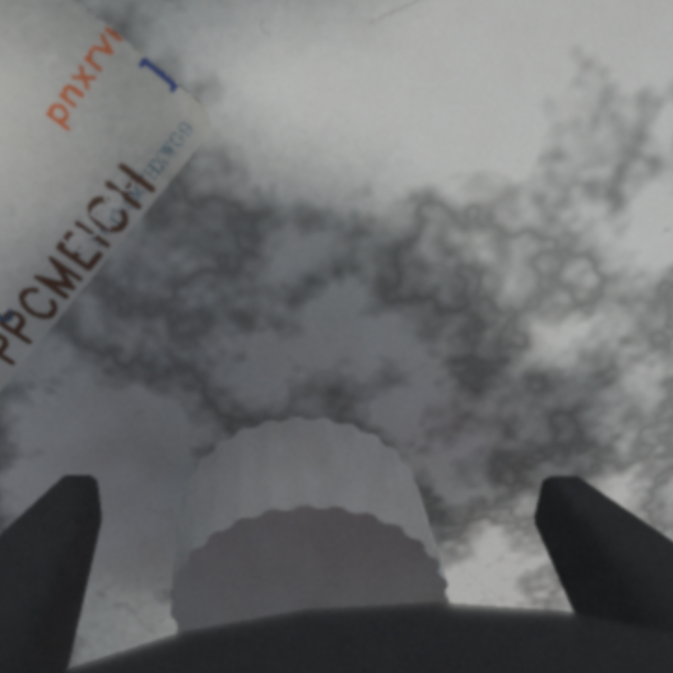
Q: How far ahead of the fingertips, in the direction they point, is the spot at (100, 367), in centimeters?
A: 1.1 cm
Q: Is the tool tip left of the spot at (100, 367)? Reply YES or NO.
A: NO
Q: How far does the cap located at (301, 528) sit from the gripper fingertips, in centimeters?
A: 0.9 cm
